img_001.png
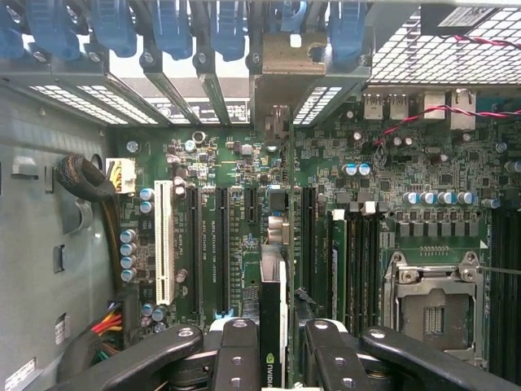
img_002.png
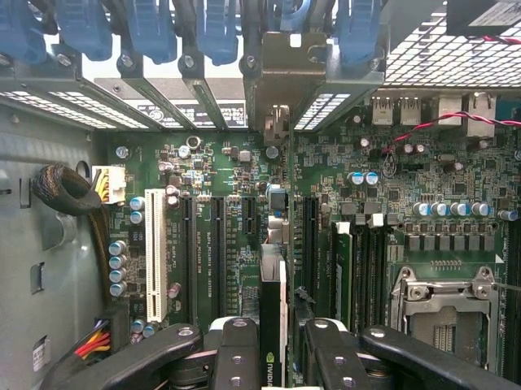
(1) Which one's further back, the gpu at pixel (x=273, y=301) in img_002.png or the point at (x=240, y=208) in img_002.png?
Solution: The point at (x=240, y=208) in img_002.png.
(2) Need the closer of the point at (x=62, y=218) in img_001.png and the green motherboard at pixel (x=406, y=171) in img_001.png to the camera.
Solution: The point at (x=62, y=218) in img_001.png.
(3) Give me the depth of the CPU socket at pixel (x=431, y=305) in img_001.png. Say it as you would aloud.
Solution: Two hundred thirty-six millimetres.
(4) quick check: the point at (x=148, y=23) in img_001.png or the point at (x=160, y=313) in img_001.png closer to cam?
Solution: The point at (x=148, y=23) in img_001.png.
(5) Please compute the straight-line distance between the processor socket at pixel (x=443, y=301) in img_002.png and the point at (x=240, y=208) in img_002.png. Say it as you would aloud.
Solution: One hundred fifty-three millimetres.
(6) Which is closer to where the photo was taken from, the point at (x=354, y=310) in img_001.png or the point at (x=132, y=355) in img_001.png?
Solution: The point at (x=132, y=355) in img_001.png.
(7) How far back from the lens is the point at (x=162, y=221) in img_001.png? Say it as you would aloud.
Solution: Two hundred twenty-one millimetres.
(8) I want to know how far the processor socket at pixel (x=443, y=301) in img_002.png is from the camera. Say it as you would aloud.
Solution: Two hundred seventeen millimetres.
